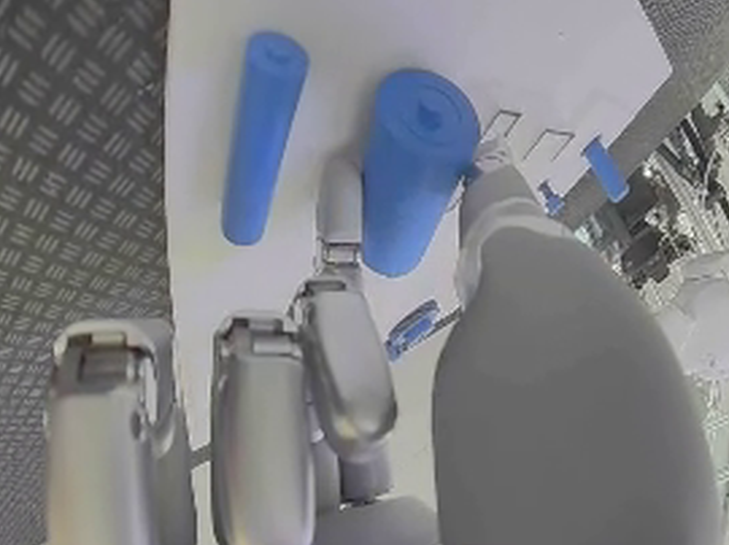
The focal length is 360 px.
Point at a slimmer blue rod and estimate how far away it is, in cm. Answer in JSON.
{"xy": [263, 133], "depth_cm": 7.8}
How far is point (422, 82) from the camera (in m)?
0.106
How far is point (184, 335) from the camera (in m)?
0.157
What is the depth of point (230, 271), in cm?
14.0
